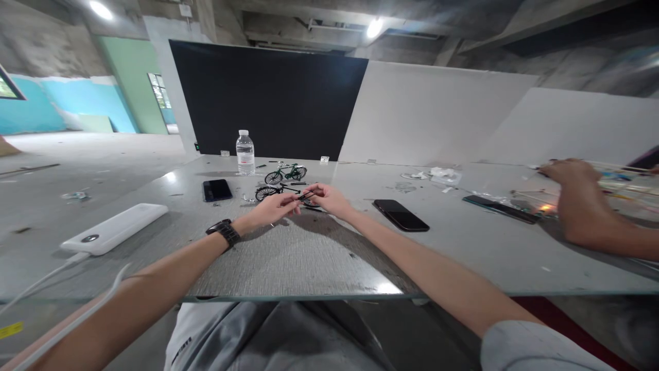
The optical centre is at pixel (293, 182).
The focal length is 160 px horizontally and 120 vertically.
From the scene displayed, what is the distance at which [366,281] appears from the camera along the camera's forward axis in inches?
10.33

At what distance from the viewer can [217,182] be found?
0.56m

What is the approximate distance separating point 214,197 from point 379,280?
46.2 centimetres

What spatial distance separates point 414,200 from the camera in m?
0.56

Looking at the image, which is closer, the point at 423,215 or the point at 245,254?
the point at 245,254

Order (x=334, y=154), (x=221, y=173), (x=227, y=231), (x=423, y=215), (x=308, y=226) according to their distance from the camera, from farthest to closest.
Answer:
(x=334, y=154), (x=221, y=173), (x=423, y=215), (x=308, y=226), (x=227, y=231)

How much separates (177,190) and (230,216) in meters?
0.26

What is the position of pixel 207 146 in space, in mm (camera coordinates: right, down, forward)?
(-463, -258, 857)

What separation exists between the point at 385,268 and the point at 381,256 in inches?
1.04

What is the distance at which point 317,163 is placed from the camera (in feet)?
2.95

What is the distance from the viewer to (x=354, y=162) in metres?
0.95

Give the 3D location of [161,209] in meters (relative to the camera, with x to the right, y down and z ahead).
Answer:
(-0.318, 0.086, 0.384)

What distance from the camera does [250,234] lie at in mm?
342

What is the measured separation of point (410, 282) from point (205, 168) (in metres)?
0.80

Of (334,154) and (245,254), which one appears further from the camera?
(334,154)

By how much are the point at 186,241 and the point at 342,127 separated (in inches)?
34.59

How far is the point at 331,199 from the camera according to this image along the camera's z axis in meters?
0.37

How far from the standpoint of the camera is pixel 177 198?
462mm

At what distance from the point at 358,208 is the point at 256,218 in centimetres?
31.2

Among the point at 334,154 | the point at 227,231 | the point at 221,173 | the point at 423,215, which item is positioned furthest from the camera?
the point at 334,154

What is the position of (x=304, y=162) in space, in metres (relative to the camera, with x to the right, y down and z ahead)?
(0.061, -0.149, 0.905)

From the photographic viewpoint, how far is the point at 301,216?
0.41 meters
